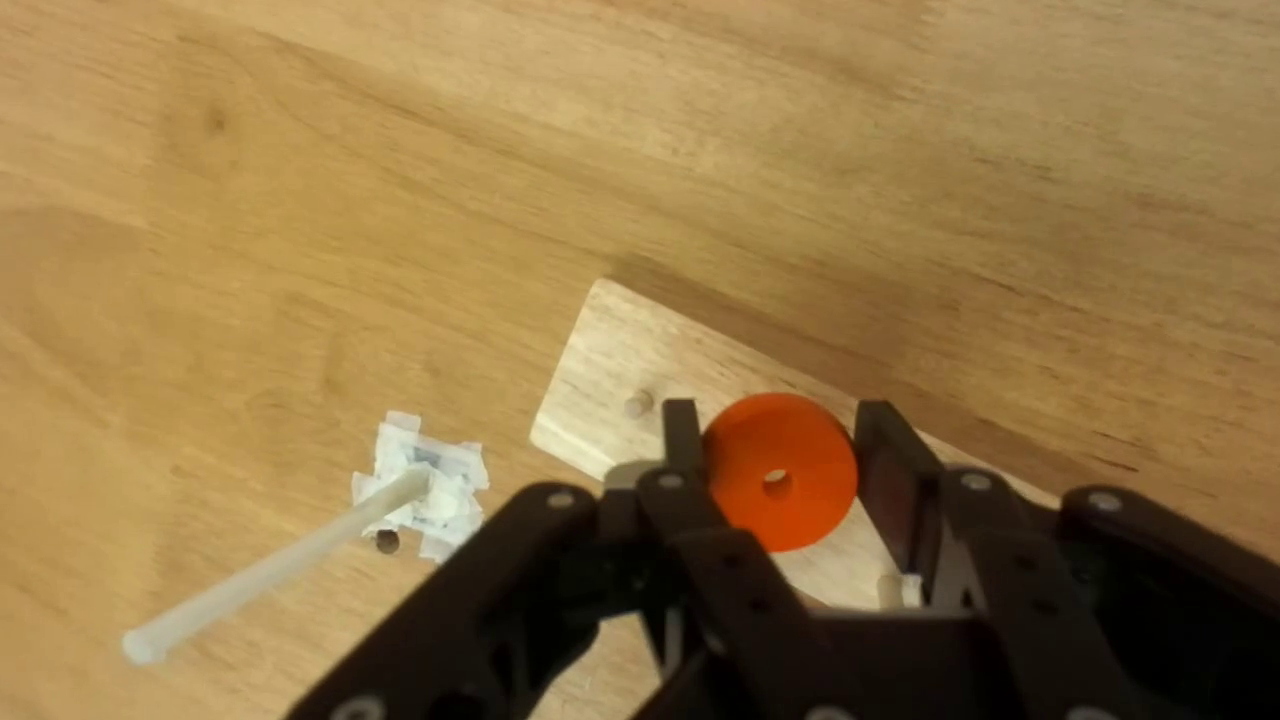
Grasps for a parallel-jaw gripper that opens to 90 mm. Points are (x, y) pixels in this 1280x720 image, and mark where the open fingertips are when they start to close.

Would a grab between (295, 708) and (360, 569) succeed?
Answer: No

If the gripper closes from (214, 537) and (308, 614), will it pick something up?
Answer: Yes

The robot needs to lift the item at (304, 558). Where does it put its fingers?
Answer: [[210, 540], [310, 610]]

